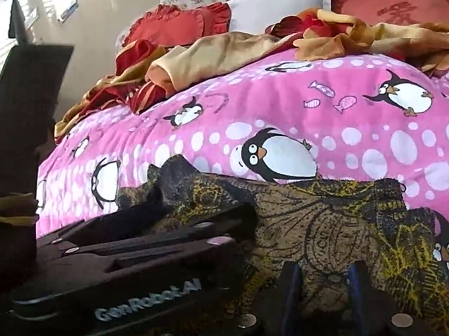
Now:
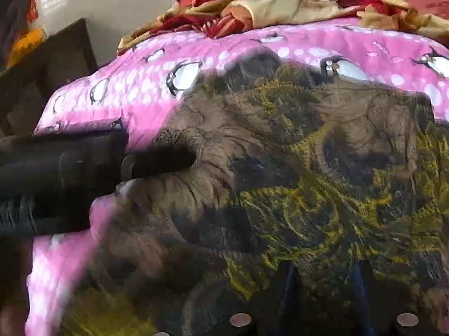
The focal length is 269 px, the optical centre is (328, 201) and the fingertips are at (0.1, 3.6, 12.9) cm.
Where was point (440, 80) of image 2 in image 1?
[410, 121]
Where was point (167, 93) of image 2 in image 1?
[95, 204]
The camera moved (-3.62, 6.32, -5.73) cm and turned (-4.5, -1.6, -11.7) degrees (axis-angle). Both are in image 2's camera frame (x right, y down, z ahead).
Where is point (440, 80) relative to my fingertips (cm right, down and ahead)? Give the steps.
Same point in image 1: (410, 121)
Lens distortion: too large to triangulate
Depth ≈ 23.3 cm
Right of the camera ≈ 11.2 cm
Down from the camera ≈ -12.1 cm
From the fingertips = (right, down, depth) − fingertips = (11.2, -12.1, 23.3) − (0.1, 3.6, 12.9) = (11.1, -15.7, 10.4) cm
Between the fingers? no
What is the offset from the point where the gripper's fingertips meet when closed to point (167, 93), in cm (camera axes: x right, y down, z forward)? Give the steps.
Same point in image 1: (95, 204)
Lens distortion: too large to triangulate
Depth ≈ 24.6 cm
Right of the camera ≈ -18.0 cm
Down from the camera ≈ -12.2 cm
From the fingertips = (right, down, depth) − fingertips = (-18.0, -12.2, 24.6) − (0.1, 3.6, 12.9) = (-18.1, -15.8, 11.7) cm
Between the fingers? no
